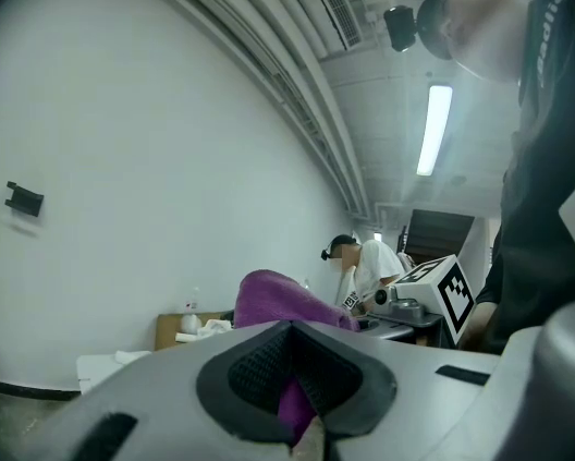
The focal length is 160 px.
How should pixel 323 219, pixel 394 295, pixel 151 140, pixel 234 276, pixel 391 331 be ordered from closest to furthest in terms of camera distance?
1. pixel 391 331
2. pixel 394 295
3. pixel 151 140
4. pixel 234 276
5. pixel 323 219

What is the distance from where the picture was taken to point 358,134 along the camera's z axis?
1781 mm

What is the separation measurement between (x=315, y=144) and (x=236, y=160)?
3.214ft

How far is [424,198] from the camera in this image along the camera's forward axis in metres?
2.21

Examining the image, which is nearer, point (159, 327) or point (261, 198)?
point (159, 327)

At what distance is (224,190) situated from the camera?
41.72 inches

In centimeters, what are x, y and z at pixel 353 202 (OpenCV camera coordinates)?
(116.6, -51.3, 279.9)

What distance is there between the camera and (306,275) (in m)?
2.15

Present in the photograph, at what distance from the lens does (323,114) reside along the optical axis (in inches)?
53.02

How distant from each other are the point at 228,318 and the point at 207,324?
21.0 cm

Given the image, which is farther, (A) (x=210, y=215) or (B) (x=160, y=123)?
(A) (x=210, y=215)

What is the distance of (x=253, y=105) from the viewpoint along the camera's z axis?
44.65 inches

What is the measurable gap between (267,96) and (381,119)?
1204 millimetres

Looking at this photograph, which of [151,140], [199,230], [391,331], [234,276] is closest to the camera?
[391,331]

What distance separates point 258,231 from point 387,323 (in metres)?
1.27

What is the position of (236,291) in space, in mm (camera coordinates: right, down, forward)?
(-399, 476, 1208)

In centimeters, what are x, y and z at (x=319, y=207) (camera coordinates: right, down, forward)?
(43.8, -31.6, 222.4)

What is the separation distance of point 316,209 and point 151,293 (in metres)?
1.93

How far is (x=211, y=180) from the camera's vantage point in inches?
38.32

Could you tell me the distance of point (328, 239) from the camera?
2598mm

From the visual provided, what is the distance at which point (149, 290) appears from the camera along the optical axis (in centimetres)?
69.9

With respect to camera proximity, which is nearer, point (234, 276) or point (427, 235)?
point (234, 276)

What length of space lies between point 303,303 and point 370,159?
252.1 centimetres
